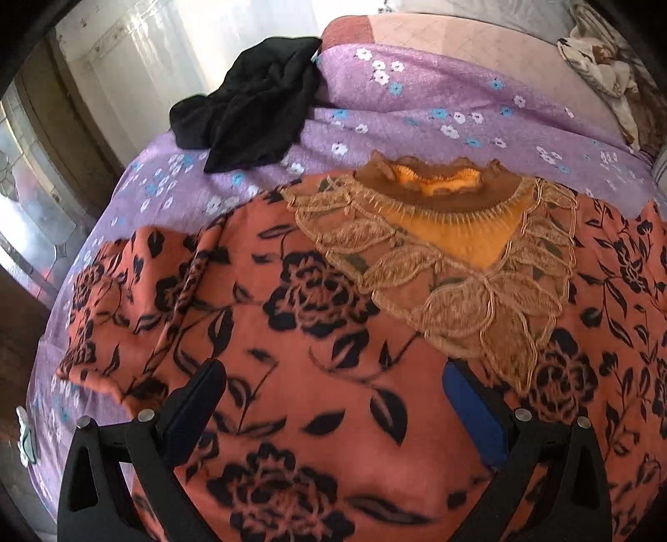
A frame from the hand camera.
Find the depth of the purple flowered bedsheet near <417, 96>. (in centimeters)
31.2 centimeters
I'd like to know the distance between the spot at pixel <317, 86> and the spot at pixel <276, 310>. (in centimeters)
38.9 centimeters
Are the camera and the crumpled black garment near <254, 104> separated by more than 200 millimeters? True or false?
true
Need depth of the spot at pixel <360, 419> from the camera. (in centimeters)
11.8 centimeters
